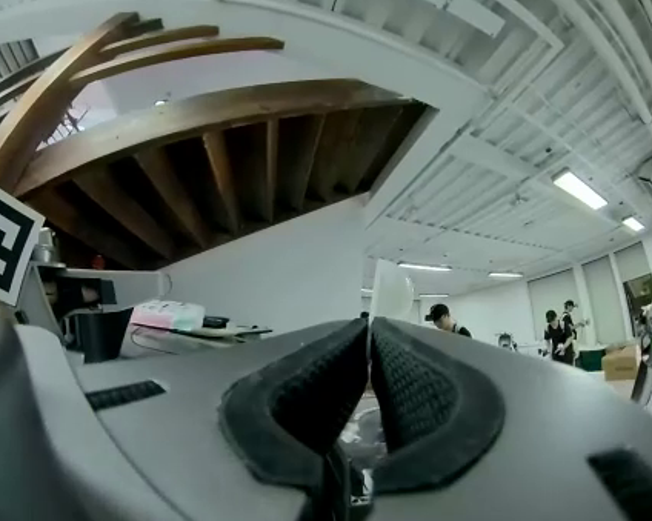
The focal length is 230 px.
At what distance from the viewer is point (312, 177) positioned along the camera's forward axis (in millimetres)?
1830

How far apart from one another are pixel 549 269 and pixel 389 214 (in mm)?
4380

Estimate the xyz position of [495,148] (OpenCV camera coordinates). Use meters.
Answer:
(1.488, -0.945, 1.531)

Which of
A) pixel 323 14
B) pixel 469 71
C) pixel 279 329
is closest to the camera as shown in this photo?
pixel 323 14

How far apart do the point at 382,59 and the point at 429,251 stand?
3.83 meters

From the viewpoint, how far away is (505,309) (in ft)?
15.43

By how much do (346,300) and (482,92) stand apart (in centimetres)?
198.0

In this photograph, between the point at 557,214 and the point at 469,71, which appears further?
the point at 557,214

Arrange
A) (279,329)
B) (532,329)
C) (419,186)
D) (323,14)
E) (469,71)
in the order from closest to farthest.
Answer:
(323,14), (469,71), (279,329), (419,186), (532,329)

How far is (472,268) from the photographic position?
463.4 cm

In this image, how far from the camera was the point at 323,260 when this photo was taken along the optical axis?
85.90 inches

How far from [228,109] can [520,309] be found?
21.219 feet

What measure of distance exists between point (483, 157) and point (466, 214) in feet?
4.81

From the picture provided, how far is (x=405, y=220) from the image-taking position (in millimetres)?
3182

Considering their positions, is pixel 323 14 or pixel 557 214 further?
pixel 557 214

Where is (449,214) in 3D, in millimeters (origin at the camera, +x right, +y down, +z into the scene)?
(1703, -594, 2865)

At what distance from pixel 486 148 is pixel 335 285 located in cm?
184.3

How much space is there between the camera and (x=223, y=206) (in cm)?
147.7

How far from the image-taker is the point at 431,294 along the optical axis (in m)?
5.86

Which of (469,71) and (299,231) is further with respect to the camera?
(299,231)

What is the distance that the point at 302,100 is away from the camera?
88.2 centimetres

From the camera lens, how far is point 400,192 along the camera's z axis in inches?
81.73

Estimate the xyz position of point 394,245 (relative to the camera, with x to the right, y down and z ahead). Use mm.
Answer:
(1229, -255, 4084)
